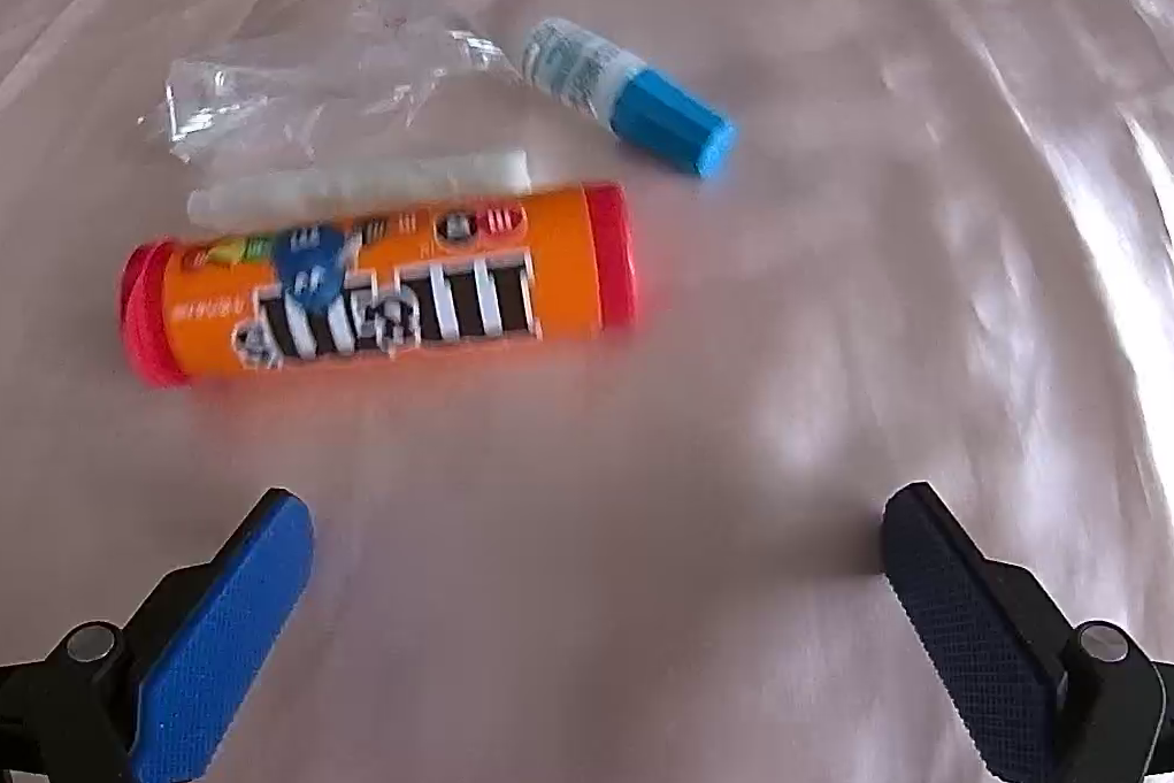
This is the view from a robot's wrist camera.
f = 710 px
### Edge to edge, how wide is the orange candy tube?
0.025m

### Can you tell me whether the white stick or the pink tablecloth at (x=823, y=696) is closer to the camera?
the pink tablecloth

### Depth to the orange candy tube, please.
0.117m

